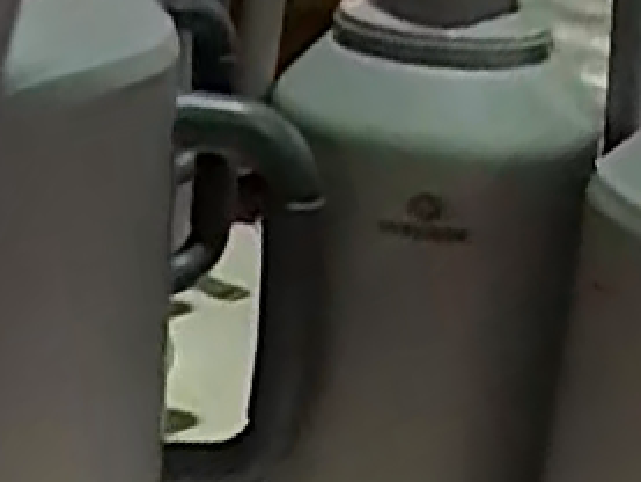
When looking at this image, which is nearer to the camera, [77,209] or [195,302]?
[77,209]

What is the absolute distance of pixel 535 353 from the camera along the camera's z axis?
26.61 inches

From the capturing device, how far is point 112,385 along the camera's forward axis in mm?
632

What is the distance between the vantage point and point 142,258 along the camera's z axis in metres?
0.592

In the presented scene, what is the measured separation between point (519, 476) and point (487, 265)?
123 millimetres

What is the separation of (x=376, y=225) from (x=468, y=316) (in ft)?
0.244

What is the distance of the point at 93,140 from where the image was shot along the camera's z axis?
53.5cm

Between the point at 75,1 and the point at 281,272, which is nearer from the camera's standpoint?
the point at 75,1

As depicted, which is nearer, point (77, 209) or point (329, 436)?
point (77, 209)

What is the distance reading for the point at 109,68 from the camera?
1.781ft

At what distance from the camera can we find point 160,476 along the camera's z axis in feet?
2.193

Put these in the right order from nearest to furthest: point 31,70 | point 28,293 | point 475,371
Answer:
point 31,70 → point 28,293 → point 475,371

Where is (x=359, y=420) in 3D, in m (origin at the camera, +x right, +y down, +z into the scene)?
(0.018, 0.085, 0.694)

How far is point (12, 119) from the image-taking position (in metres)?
0.533

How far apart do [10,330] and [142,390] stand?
69 mm

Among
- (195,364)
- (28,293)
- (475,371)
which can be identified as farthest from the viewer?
(195,364)

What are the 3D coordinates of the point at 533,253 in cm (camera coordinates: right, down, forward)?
(9.4, 0.6, 65.1)

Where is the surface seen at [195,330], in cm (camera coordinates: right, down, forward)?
(-9.2, 6.6, 108.2)

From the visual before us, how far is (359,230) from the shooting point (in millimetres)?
621

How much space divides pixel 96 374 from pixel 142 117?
0.128m

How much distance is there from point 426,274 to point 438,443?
0.335 ft

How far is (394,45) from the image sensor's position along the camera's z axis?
63.5cm

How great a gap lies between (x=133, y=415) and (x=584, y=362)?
196 millimetres
